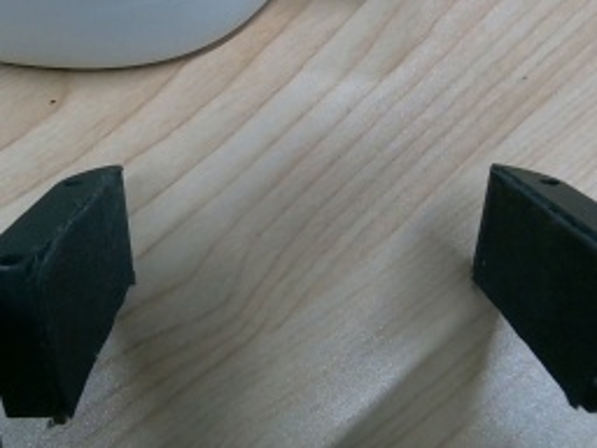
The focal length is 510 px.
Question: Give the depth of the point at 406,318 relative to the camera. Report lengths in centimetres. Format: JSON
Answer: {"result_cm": 10.2}

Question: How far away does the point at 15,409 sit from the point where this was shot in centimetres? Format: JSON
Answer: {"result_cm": 6.6}

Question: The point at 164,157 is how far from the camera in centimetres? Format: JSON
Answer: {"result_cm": 11.3}

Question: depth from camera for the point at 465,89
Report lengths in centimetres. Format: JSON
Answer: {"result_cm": 12.6}

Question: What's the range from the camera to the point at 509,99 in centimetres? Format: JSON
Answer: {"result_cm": 12.5}

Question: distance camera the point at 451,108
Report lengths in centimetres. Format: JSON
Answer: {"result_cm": 12.3}

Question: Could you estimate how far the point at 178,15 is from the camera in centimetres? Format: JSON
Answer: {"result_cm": 10.9}

